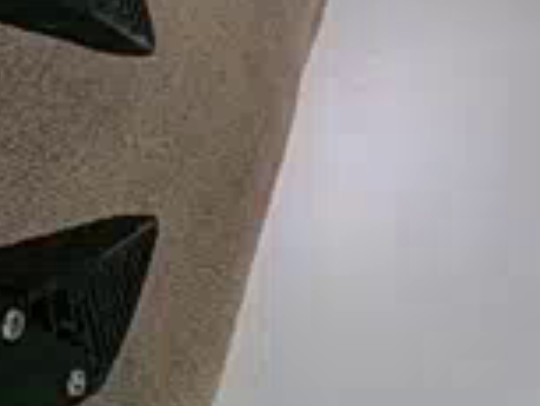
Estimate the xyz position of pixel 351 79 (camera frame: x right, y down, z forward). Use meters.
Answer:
(0.041, -0.061, 0.377)

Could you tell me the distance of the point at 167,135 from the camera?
0.30 metres

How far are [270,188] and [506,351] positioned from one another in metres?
0.18

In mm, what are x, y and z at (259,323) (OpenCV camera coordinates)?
(-2, 45, 305)

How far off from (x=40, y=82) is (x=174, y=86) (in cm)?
5.2

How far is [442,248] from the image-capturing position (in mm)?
393

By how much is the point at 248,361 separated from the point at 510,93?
0.28m

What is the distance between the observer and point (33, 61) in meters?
0.27

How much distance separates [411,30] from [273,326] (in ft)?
0.66

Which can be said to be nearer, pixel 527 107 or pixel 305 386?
pixel 305 386

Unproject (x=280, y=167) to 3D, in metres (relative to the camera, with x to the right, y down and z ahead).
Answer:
(0.006, -0.015, 0.328)

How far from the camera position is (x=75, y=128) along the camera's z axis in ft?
0.90

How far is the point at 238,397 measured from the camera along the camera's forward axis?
0.29 metres

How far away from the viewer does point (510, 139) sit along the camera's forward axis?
1.523 feet

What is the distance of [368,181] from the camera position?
36.7 cm

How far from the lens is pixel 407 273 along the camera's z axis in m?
0.37

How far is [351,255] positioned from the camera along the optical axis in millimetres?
347

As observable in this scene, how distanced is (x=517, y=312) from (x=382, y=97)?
0.480 feet

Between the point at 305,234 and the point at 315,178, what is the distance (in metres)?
0.03
